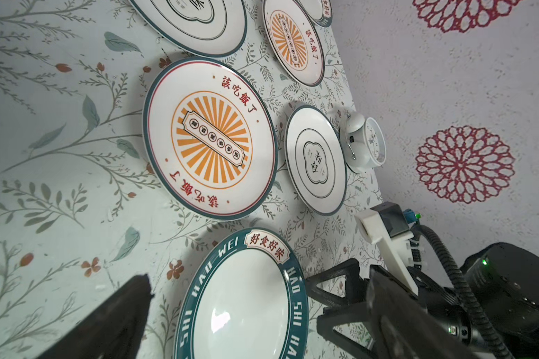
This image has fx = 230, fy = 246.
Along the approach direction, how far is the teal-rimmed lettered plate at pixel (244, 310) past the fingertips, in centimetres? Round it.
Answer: 10 cm
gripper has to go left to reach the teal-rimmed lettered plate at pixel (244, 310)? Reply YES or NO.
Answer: YES
